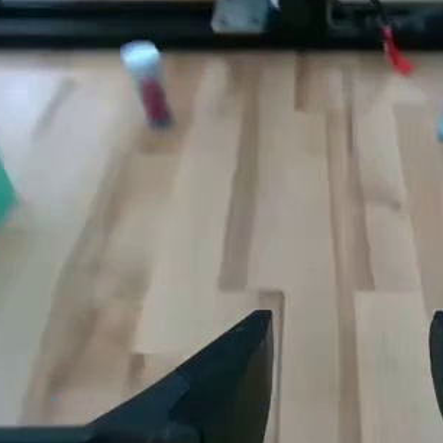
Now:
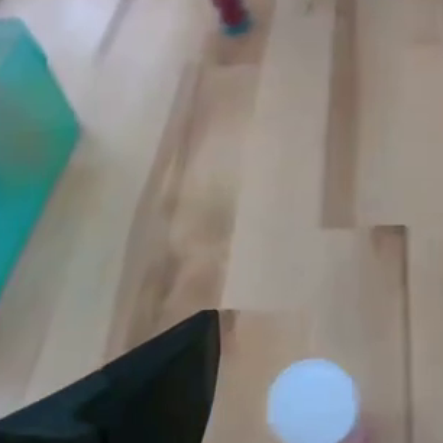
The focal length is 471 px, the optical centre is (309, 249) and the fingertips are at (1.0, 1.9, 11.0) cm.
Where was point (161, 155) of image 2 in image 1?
[89, 224]
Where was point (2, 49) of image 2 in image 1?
out of view
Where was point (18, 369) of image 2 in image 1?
out of view
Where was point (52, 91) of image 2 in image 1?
out of view
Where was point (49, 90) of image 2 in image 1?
out of view
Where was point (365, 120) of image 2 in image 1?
[259, 208]
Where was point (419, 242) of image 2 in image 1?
[291, 305]
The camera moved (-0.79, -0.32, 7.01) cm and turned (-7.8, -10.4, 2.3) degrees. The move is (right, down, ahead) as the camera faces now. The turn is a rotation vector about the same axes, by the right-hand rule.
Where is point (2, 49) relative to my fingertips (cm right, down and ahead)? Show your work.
In image 1: out of view, so can't triangulate
Estimated depth ~ 25.8 cm
Right of the camera ~ -17.1 cm
Down from the camera ~ -11.1 cm
Offset = (right, down, depth) - fingertips = (-17.1, -11.1, 25.8) - (1.0, 1.9, 11.0) = (-18.1, -13.0, 14.8) cm
Is that point where the fingertips would close? no
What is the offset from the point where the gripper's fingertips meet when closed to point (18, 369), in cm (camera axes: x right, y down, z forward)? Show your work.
In image 1: out of view, so can't triangulate
Estimated depth ~ 22.2 cm
Right of the camera ~ -13.9 cm
Down from the camera ~ 5.8 cm
Offset = (right, down, depth) - fingertips = (-13.9, 5.8, 22.2) - (1.0, 1.9, 11.0) = (-14.9, 3.9, 11.2) cm
Is that point where the fingertips would close? no
